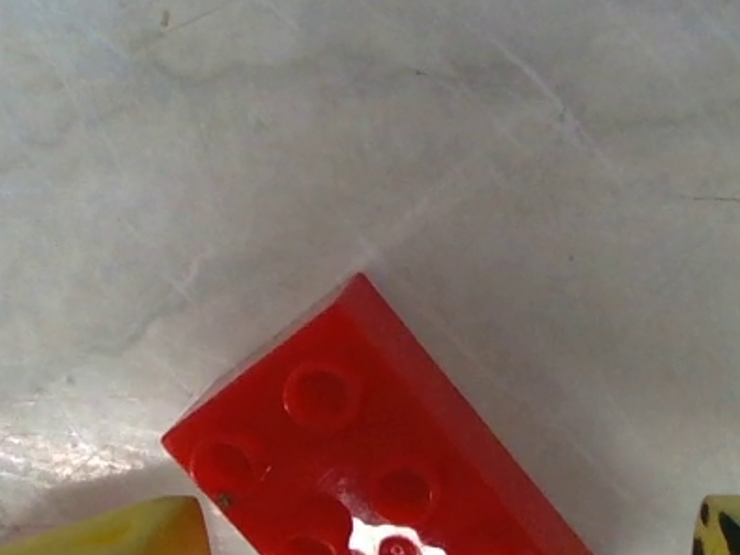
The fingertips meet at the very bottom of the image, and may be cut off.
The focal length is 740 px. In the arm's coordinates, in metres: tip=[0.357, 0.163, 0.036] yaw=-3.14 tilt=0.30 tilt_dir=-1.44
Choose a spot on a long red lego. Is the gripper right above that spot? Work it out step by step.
Long red lego: pixel (400, 527)
Going straight down, the gripper lands at: (450, 527)
Error right in the image ≈ -0.007 m
Error up in the image ≈ 0.000 m
Image right, in the arm's axes = (cos(yaw), sin(yaw)) = (cos(-3.14), sin(-3.14)) = (-1.000, -0.002)
Image up, in the arm's axes = (-sin(yaw), cos(yaw)) = (0.002, -1.000)
Move = error right × image right + error up × image up = -0.007 × (-1.000, -0.002) + 0.000 × (0.002, -1.000) = (0.007, 0.000) m
Target = tip + move = (0.357, 0.163) + (0.007, 0.000) = (0.364, 0.163) m
Distance to move = √(0.007² + 0.000²) = 0.007 m
Lined up (within 0.02 m)? 0.007 < 0.02, so yes
